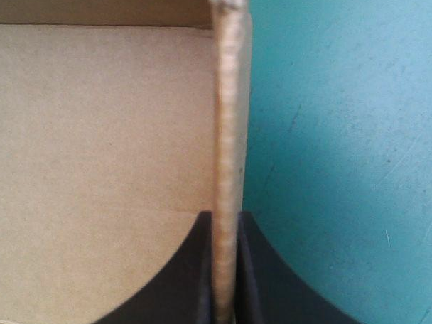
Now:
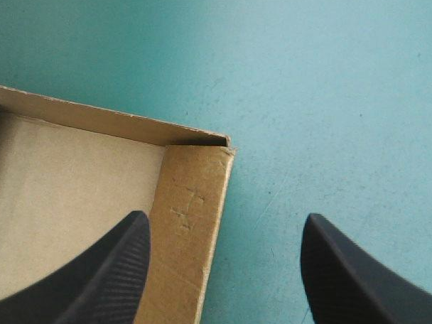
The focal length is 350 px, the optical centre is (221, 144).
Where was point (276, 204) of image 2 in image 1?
[397, 177]
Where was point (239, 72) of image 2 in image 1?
[360, 8]
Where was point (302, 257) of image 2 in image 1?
on the gripper
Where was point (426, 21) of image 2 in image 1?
out of view
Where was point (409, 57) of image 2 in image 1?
out of view
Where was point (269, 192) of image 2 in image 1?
[388, 161]
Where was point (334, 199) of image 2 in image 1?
out of view
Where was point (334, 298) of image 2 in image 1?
on the gripper
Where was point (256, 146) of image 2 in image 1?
[375, 101]
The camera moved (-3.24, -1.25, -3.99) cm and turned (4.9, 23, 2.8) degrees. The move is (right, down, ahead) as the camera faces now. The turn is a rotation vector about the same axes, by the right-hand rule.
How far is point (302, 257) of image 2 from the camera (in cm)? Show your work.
Match in image 1: it moves with the camera, so can't triangulate
Depth by eye ≈ 11.9 cm
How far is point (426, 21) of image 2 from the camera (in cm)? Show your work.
Match in image 1: out of view, so can't triangulate
Depth by eye ≈ 35.6 cm
